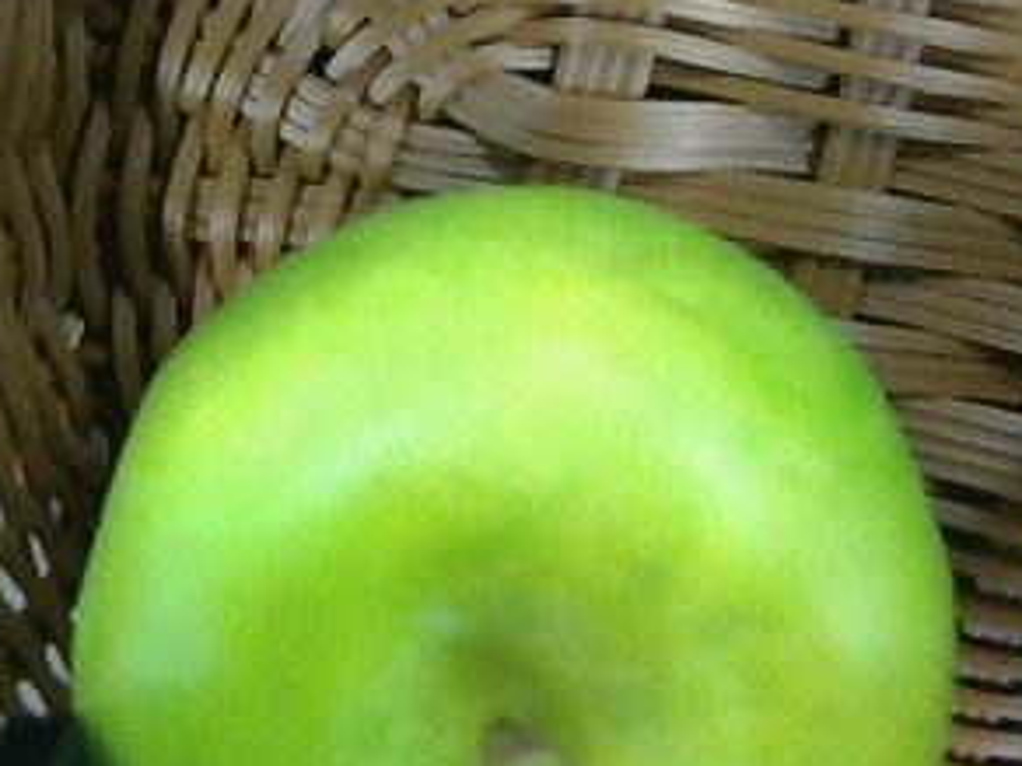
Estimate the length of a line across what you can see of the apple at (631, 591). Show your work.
True size ≈ 7.7 cm
Edge pixels: (82, 591), (950, 591)
Apparent size = 950 - 82 = 868 px
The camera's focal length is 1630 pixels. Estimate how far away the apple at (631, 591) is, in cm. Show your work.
Distance from the camera = focal length × true size / apparent size = 1630 × 7.7 / 868 = 14.5 cm
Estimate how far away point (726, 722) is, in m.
0.13
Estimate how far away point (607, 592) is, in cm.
13.2
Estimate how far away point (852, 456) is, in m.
0.14
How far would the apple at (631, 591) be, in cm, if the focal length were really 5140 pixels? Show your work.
Distance from the camera = focal length × true size / apparent size = 5140 × 7.7 / 868 = 45.6 cm
